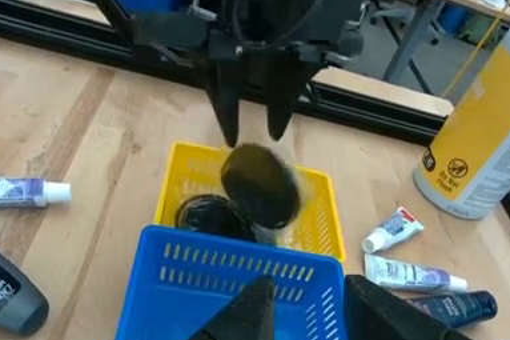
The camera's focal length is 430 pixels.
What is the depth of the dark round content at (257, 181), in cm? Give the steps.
Actual span ≈ 7.0 cm
Endpoints: (230, 154), (294, 218)
Span in the image = sqrt((294 - 230)^2 + (218 - 154)^2) = 91 px
Distance = focal length * actual span / span in the image = 430 * 7.0 / 91 = 33.1 cm
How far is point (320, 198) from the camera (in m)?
0.410
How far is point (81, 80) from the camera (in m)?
0.507
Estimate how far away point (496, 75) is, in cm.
45.0
